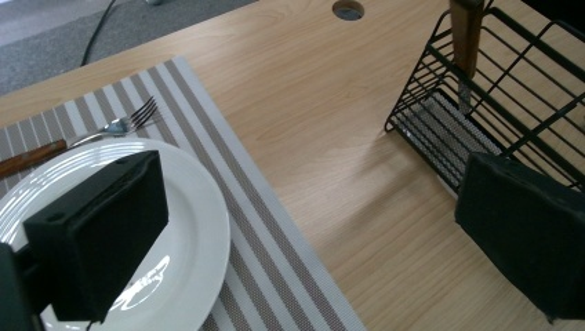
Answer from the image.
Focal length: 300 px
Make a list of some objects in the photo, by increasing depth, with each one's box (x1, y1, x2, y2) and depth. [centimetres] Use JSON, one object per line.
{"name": "white plate", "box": [0, 138, 230, 331], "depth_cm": 25.5}
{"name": "striped placemat", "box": [0, 57, 364, 331], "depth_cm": 27.1}
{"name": "fork with wooden handle", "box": [0, 97, 157, 178], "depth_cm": 33.5}
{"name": "black wire basket", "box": [385, 6, 585, 193], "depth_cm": 37.6}

